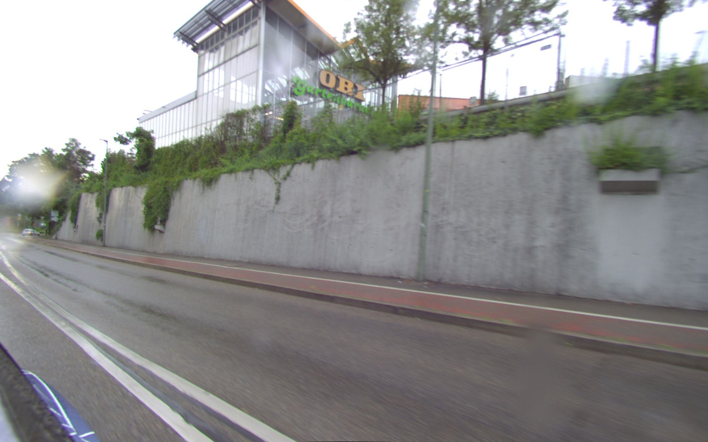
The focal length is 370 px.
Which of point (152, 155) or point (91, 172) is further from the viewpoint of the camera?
point (91, 172)

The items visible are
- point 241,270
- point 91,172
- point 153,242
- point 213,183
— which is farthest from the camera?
point 91,172

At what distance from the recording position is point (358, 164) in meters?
11.0

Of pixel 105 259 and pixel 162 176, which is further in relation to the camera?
pixel 162 176

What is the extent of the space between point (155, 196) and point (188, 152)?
10.3 ft

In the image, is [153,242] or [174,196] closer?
[174,196]

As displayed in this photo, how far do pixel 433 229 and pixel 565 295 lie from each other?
3079 mm

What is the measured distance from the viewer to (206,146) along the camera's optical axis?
20.5 metres

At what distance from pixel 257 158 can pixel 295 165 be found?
4.53 m

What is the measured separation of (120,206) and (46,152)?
1870 inches

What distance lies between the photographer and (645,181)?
6229 mm

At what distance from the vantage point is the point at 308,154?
13.9 metres

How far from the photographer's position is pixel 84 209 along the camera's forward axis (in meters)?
38.9

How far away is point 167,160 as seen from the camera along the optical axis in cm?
2358

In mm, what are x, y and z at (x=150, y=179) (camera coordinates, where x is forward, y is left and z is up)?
(26196, 14100, 2823)

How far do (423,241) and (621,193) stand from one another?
3.87 meters

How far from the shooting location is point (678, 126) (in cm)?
616

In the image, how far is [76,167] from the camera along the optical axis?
45414 mm

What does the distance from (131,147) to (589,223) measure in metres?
27.4

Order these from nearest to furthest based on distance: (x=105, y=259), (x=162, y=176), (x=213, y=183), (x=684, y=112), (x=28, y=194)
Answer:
(x=684, y=112) → (x=213, y=183) → (x=105, y=259) → (x=162, y=176) → (x=28, y=194)

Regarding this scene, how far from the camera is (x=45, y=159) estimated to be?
59.8m

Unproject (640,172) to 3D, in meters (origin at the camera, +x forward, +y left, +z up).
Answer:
(6.27, -4.98, 0.78)

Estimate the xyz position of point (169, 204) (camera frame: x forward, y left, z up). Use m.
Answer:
(20.29, 9.85, 0.82)
